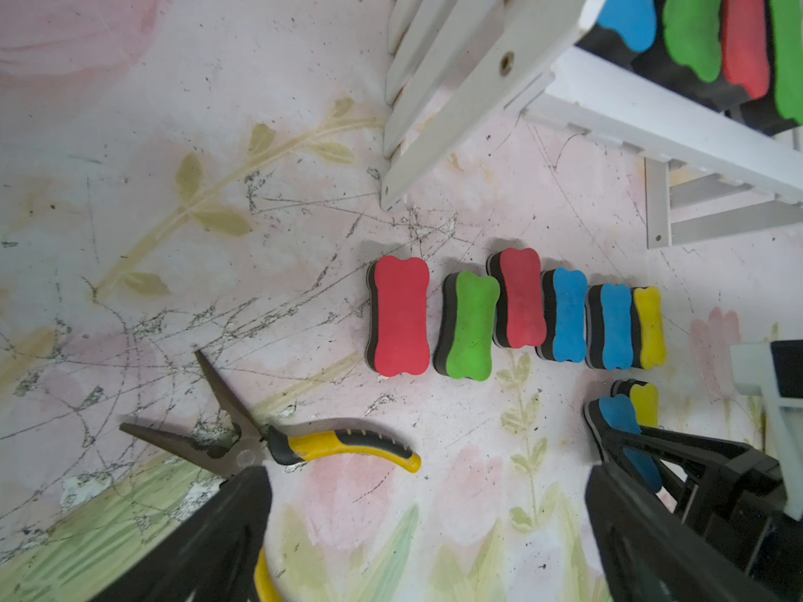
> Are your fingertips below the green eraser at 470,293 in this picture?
yes
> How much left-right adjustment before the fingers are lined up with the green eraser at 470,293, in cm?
3.0 centimeters to the right
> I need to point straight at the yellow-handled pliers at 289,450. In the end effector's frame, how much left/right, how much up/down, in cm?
7.8 centimeters to the left, 7.1 centimeters down
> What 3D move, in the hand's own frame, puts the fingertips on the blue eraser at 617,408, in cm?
16.0 centimeters to the right, 12.2 centimeters down, 15.1 centimeters forward
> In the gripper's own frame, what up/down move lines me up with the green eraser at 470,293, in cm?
2.0 centimeters down
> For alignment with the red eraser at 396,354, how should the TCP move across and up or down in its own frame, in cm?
2.0 centimeters to the left, 4.0 centimeters down
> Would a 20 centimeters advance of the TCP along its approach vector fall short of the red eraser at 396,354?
no
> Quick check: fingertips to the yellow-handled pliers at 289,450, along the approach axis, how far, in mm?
roughly 70 millimeters
